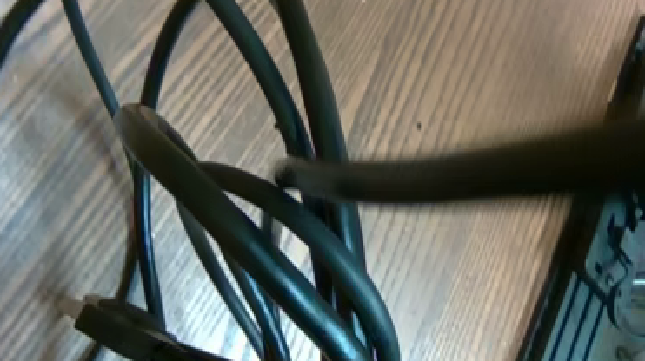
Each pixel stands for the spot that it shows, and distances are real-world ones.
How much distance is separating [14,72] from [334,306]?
0.547ft

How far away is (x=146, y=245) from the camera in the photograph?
226 mm

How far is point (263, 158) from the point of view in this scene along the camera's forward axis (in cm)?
25.8

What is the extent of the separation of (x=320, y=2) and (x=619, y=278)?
28.7 cm

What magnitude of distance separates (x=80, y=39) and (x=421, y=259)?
0.647 ft

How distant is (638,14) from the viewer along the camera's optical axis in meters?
0.46

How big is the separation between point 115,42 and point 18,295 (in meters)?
0.10

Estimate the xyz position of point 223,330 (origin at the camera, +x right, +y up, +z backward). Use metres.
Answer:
(-0.042, -0.065, -0.245)

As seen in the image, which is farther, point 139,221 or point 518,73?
point 518,73

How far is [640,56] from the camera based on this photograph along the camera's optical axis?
440 mm

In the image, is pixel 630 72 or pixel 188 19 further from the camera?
pixel 630 72

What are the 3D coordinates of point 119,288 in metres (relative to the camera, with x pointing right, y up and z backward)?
(-0.077, -0.042, -0.222)

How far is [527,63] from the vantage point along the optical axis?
1.217 ft

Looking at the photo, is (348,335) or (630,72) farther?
(630,72)

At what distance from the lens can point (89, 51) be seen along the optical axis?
215 mm

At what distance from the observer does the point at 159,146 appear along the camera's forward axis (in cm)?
8.7

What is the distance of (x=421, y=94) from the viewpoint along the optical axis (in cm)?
31.5

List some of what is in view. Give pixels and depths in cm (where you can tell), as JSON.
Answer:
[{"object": "cable strands", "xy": [320, 261]}, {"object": "black frame rail", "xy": [609, 261], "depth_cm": 38.2}]
